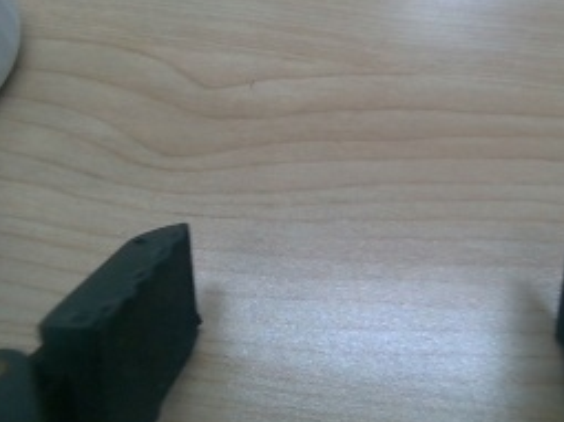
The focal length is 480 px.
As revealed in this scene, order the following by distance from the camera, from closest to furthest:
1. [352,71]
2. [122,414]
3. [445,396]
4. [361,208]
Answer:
[122,414], [445,396], [361,208], [352,71]

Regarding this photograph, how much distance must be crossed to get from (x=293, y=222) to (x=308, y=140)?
2.5 centimetres

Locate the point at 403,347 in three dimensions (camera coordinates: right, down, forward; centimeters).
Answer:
(2.6, 2.9, 10.0)

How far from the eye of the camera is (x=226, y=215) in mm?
120

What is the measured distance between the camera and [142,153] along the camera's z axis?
0.132 metres

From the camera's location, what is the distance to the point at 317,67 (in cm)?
14.3

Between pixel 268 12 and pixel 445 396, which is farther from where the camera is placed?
pixel 268 12

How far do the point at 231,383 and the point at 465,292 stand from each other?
5.5cm

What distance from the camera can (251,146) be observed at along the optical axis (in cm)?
13.0

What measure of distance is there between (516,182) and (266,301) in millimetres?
70

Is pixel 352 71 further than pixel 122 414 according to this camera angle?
Yes

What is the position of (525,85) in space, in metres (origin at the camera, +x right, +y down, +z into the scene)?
(0.070, -0.037, 0.133)

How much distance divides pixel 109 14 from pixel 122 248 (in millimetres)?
108

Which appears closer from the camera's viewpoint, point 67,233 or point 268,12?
point 67,233

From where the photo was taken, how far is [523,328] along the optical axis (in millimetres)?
99

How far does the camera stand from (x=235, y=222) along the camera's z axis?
0.119 meters

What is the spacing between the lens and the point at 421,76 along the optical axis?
0.138 m

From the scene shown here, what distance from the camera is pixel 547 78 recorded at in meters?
0.133

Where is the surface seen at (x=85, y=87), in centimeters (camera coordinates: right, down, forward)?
(-5.6, -3.6, 14.6)

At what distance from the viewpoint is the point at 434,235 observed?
4.42 inches

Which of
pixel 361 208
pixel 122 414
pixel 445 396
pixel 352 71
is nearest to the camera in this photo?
pixel 122 414

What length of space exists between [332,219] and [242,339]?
0.035m

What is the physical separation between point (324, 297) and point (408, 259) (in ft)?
0.071
